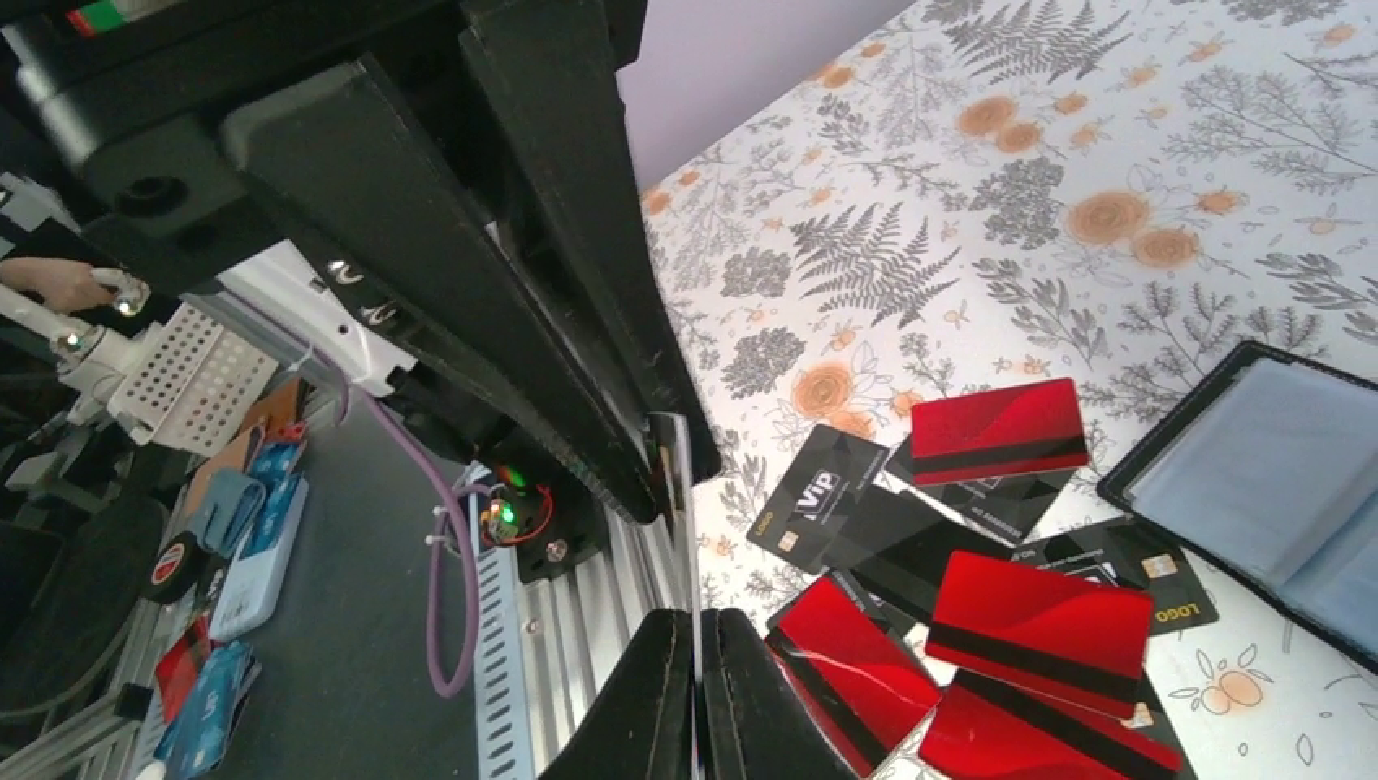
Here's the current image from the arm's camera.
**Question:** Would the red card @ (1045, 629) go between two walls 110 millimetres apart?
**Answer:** Yes.

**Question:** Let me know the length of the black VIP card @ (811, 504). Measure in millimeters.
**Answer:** Roughly 83 millimetres.

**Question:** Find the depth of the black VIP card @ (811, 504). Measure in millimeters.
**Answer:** Roughly 406 millimetres.

